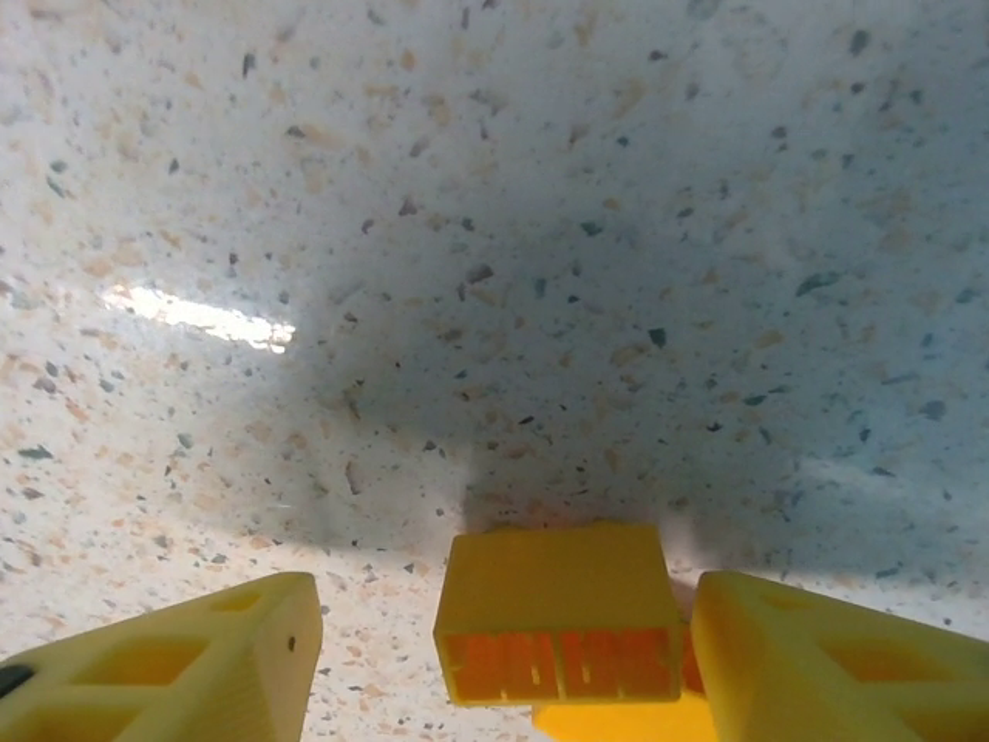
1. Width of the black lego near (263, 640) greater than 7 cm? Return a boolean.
black lego not found
